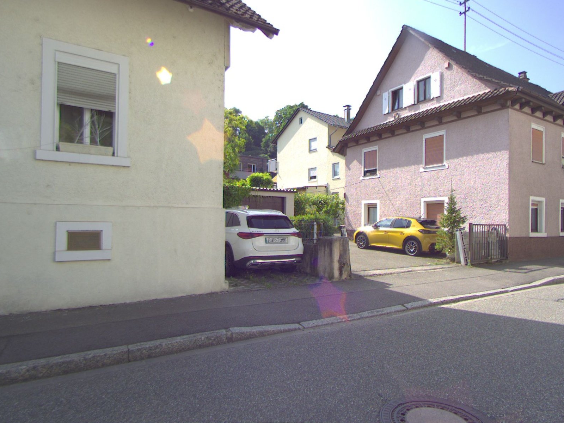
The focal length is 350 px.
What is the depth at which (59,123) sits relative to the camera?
6052mm

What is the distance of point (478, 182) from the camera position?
42.7 feet

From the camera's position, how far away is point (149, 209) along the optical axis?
20.4 ft

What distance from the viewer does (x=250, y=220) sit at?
26.5 feet

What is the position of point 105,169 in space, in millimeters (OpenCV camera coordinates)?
(-2987, -691, 5872)

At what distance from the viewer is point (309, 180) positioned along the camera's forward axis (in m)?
33.0

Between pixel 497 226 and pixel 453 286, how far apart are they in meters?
5.82

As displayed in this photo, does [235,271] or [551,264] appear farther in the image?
[551,264]

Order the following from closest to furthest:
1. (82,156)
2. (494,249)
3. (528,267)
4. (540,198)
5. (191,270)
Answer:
(82,156)
(191,270)
(528,267)
(494,249)
(540,198)

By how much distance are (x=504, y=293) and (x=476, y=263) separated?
3.52 metres

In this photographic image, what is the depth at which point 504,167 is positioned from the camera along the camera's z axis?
40.3 feet

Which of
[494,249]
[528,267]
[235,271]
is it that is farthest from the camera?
[494,249]

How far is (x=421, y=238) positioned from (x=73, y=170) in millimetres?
11380

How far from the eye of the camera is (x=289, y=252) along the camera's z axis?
8420 mm

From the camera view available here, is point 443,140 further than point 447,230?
Yes

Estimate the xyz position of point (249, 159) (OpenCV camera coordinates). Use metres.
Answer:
(-5.09, -7.85, 54.33)

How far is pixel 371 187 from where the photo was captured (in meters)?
17.6

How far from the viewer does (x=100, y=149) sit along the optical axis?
5.83 meters

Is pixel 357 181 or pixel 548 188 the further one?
pixel 357 181

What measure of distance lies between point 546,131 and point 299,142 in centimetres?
2256

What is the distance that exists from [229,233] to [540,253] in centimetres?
1257

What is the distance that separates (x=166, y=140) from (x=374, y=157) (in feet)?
42.7

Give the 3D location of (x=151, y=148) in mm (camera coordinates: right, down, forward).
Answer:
(-2362, -1096, 6275)
